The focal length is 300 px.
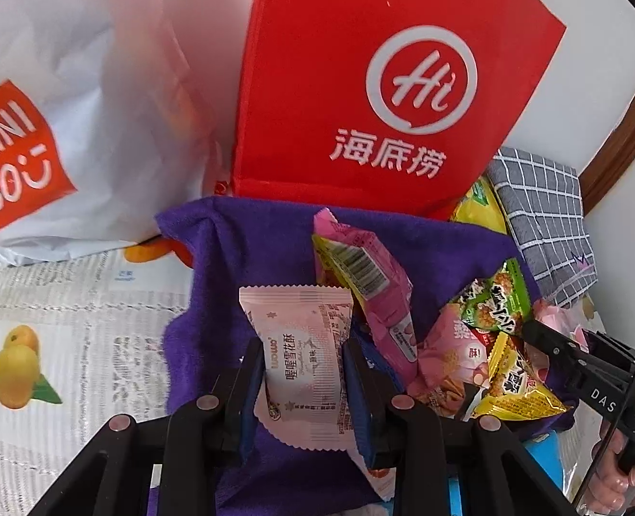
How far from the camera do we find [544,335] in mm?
165

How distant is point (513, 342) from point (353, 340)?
16.9 centimetres

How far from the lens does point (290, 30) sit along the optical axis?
125 mm

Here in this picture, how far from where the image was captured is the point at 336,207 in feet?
0.790

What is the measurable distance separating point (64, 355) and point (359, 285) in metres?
0.202

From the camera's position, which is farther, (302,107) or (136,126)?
(302,107)

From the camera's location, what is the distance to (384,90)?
0.166 metres

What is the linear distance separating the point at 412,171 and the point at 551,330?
0.168m

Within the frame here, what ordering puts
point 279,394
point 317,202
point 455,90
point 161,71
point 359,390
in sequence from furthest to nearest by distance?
point 317,202, point 455,90, point 161,71, point 279,394, point 359,390

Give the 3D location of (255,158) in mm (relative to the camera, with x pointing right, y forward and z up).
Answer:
(-43, 197, 71)

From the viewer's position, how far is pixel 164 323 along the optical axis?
175 mm

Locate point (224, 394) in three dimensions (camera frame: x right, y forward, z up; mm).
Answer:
(-27, 78, -40)

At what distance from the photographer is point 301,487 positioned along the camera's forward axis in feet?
0.384

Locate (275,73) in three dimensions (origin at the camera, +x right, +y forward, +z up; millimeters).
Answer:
(-23, 146, 108)

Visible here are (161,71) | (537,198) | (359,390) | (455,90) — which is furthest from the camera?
(537,198)

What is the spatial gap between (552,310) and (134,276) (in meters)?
0.325

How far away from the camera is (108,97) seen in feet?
0.330

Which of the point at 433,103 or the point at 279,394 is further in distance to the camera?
the point at 433,103

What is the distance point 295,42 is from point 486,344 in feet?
0.836

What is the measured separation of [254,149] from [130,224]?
0.338 feet

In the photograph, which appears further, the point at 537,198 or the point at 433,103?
the point at 537,198

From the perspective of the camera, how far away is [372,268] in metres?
0.155

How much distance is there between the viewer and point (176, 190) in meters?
0.192
